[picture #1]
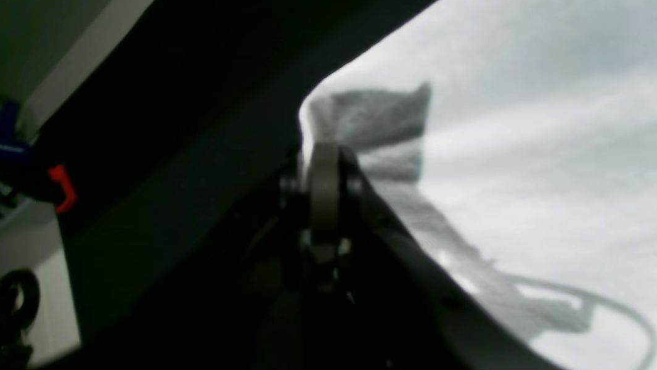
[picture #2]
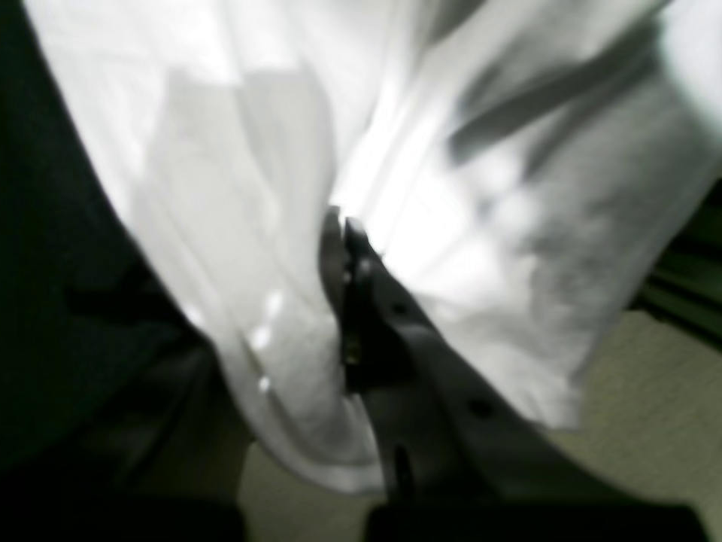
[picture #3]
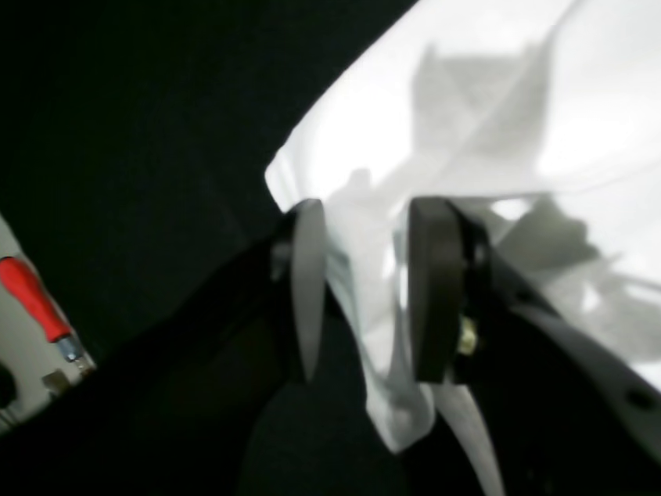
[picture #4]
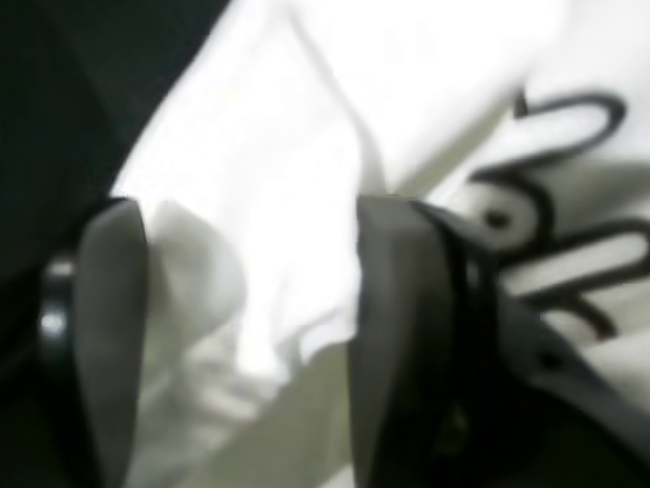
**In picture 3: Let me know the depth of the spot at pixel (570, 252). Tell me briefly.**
Roughly 5.1 inches from the viewpoint.

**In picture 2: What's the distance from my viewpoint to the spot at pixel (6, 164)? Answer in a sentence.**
Its depth is about 6.4 inches.

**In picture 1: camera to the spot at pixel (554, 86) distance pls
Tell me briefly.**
Somewhere near 6.1 inches.

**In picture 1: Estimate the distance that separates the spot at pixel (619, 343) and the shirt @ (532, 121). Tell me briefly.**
Roughly 3.9 inches.

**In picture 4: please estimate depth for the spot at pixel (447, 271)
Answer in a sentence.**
It's 3.4 inches away.

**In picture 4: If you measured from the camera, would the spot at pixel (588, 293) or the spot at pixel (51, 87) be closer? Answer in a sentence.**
The spot at pixel (588, 293) is closer.

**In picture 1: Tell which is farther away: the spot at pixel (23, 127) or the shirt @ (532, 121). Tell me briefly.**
Probably the spot at pixel (23, 127).

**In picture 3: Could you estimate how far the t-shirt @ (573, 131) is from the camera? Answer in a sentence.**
That's 5.0 inches.

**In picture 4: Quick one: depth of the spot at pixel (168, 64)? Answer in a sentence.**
It's roughly 8.2 inches from the lens.

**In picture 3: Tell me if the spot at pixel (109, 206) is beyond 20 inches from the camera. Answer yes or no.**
no

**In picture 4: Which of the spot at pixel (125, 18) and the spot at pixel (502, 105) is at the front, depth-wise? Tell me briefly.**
the spot at pixel (502, 105)

